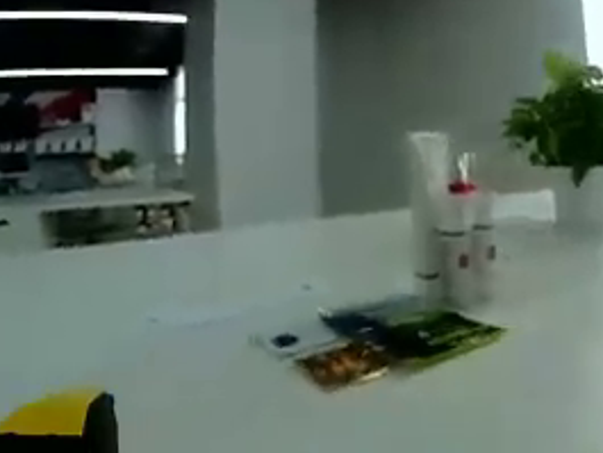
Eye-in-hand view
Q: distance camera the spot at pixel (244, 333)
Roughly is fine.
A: approximately 457mm
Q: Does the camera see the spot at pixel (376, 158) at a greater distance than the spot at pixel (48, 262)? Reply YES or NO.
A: YES
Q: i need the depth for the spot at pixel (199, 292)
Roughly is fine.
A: approximately 603mm
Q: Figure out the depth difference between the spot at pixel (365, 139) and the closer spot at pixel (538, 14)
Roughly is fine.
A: approximately 1282mm
